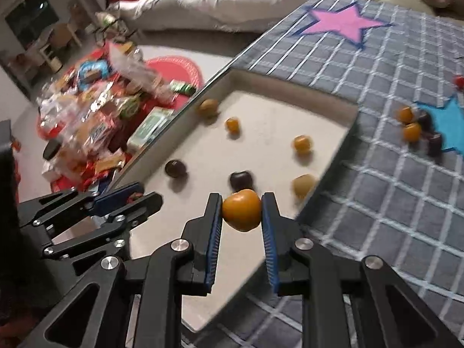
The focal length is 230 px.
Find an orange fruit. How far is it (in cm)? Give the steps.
Position in the image: (242, 207)
Edges: (234, 193), (251, 229)
Size in the image = sqrt((251 - 234)**2 + (229 - 193)**2) = 40 px
Actual size ~ 2.0 cm
Depth = focal length * actual size / size in the image = 230 * 2.0 / 40 = 11.5 cm
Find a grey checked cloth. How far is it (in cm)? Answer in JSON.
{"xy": [398, 205], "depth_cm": 18.9}
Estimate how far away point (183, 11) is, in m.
1.484
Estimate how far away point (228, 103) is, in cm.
34.6
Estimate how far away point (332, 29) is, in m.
0.408
